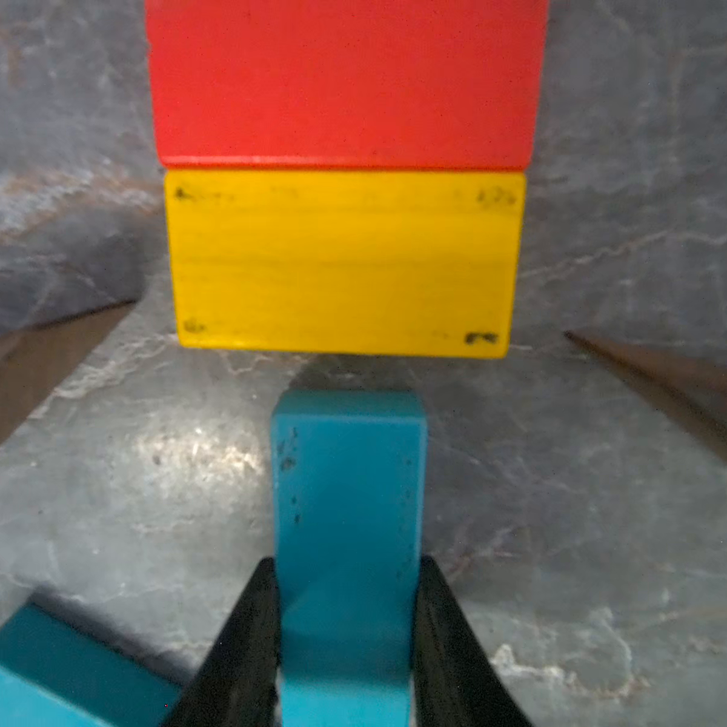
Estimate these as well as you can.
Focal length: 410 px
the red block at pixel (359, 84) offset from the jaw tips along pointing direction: 0.012 m.
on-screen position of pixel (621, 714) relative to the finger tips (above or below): Below.
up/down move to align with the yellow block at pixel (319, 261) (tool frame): 0.070 m up.
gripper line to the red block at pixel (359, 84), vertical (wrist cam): 0.095 m up.
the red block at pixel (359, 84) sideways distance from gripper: 0.003 m to the right.
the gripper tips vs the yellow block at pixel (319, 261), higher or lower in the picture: Lower.
